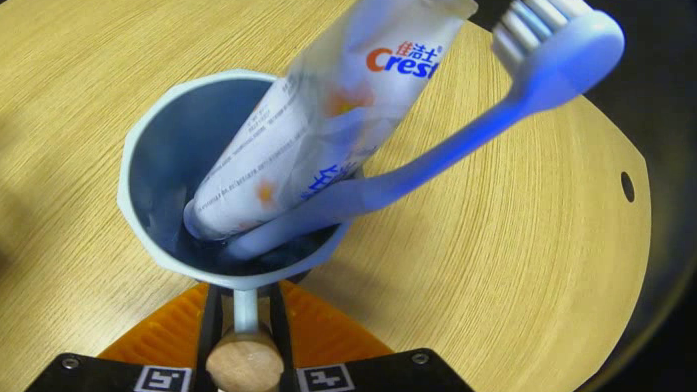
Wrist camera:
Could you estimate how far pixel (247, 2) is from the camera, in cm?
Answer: Its depth is about 29.2 cm.
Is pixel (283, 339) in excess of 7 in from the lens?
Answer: No
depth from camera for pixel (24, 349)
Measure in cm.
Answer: It's about 11.0 cm away.
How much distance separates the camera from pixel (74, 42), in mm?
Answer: Roughly 205 mm.
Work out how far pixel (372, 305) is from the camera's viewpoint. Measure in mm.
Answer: Approximately 208 mm.
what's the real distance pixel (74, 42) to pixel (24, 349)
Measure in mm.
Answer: Estimated: 344 mm.
